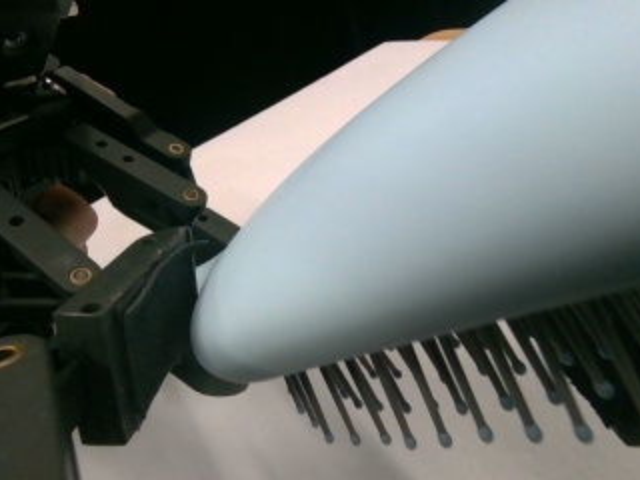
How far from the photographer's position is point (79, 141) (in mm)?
118

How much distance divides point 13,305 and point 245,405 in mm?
127

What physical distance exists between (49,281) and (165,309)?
22mm

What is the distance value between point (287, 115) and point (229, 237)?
1.300 ft

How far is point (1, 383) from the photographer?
0.217 ft

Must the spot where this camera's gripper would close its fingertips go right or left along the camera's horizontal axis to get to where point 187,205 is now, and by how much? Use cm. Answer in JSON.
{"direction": "left", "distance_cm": 4.4}

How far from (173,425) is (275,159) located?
0.256 metres

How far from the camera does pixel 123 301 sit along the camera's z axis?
80mm

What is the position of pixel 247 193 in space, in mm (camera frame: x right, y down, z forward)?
(-60, -39, 360)

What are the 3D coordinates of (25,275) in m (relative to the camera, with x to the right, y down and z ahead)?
(-0.058, 0.007, 0.085)

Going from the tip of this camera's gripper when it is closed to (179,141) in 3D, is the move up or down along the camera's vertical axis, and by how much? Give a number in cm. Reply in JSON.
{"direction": "up", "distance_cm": 3.8}

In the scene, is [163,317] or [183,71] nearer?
[163,317]

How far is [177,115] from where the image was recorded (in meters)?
1.087

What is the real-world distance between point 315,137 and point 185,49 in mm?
789

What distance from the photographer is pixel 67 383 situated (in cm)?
7.2

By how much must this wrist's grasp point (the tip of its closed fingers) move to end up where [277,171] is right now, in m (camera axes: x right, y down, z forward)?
(-0.047, -0.066, 0.262)

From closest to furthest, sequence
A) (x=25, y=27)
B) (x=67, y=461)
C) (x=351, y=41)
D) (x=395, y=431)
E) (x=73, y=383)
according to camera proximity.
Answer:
(x=67, y=461)
(x=73, y=383)
(x=25, y=27)
(x=395, y=431)
(x=351, y=41)

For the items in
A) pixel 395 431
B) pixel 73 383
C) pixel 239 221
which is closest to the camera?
pixel 73 383

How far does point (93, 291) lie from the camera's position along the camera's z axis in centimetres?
8.2

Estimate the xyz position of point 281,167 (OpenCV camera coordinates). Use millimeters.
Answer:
(-34, -63, 379)

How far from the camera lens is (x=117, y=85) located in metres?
1.005

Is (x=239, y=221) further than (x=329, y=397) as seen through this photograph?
Yes

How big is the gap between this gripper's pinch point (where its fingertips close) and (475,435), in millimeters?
86

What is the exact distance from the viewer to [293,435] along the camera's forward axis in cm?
17.3

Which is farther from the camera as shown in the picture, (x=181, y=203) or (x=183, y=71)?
(x=183, y=71)

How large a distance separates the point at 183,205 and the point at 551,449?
138 mm

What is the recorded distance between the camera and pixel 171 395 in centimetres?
20.9
